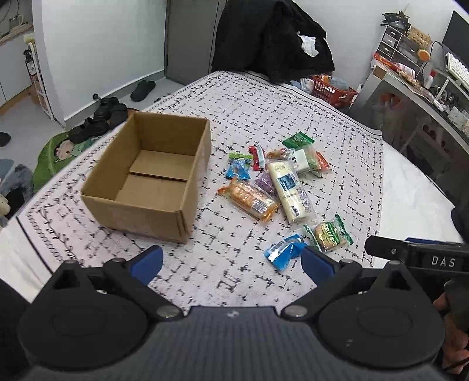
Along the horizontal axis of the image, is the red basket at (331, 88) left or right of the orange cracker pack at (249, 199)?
right
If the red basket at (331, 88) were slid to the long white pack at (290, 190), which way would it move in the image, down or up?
down
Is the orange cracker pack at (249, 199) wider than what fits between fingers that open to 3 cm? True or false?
True
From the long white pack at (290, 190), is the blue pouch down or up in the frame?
down
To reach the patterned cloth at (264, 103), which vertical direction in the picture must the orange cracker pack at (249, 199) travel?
up
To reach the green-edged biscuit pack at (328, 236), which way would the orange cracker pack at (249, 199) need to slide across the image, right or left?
right
